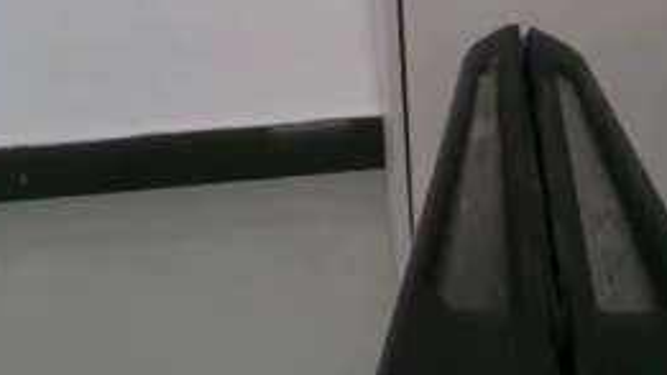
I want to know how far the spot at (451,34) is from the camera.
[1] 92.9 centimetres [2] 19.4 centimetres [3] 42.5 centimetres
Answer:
[3]
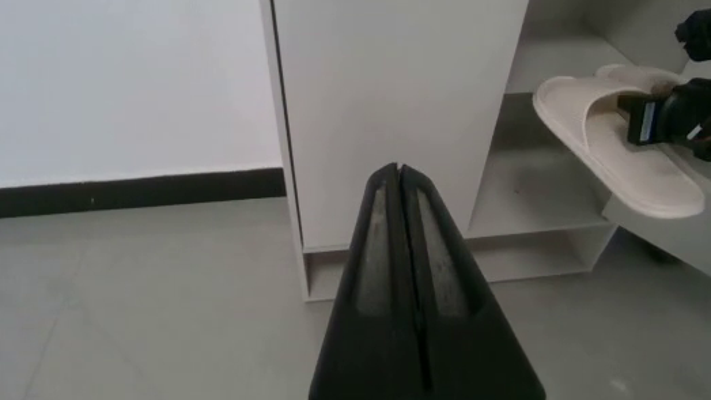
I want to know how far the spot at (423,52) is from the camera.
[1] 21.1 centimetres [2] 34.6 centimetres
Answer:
[2]
